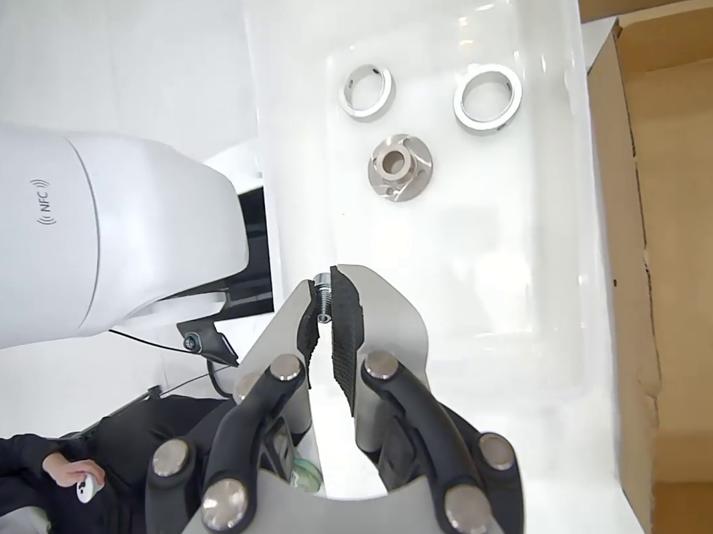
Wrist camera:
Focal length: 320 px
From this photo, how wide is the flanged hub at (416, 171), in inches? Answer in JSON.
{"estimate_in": 2.2}
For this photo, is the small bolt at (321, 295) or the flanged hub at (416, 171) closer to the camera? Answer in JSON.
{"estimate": "small bolt"}
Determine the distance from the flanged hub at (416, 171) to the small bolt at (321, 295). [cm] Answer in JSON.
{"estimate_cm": 17.8}
